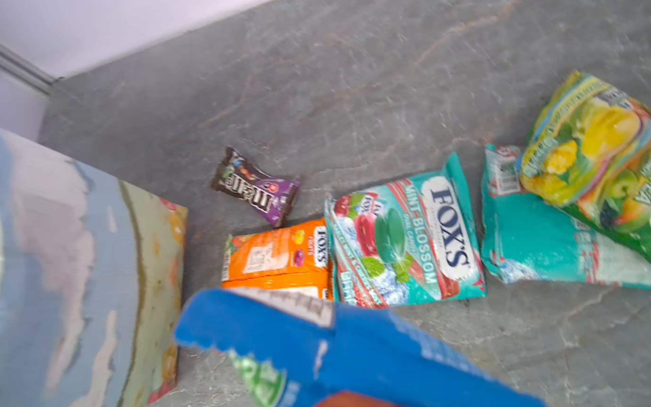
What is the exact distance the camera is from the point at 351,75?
1.446 feet

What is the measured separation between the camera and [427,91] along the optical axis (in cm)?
39.6

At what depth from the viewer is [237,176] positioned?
0.406 m

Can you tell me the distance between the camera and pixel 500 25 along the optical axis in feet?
1.287

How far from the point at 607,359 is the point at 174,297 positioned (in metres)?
0.425

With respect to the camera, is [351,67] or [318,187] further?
[351,67]

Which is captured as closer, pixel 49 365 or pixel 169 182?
pixel 49 365

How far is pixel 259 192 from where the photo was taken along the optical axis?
1.300 ft

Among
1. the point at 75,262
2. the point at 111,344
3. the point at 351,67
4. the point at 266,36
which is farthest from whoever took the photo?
the point at 266,36

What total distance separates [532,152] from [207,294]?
290mm

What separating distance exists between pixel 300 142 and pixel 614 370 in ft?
1.266

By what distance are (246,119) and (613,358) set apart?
48.4cm

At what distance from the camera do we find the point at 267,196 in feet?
1.292

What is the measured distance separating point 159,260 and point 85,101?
49.3 centimetres

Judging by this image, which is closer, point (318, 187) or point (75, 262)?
point (75, 262)

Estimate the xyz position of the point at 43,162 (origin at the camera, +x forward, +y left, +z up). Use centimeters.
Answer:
(20.9, 18.5, 2.5)

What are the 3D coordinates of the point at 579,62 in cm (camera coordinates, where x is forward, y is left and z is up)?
(34.8, -27.5, 14.1)

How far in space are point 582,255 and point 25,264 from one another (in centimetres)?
40.0

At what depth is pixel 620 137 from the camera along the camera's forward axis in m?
0.259

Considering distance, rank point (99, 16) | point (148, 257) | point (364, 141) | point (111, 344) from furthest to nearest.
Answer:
point (99, 16), point (364, 141), point (148, 257), point (111, 344)

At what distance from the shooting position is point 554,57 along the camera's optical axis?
35.9 centimetres

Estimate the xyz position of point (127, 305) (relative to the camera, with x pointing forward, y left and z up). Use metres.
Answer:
(0.271, 0.172, -0.083)

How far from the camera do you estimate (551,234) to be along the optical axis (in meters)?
0.273
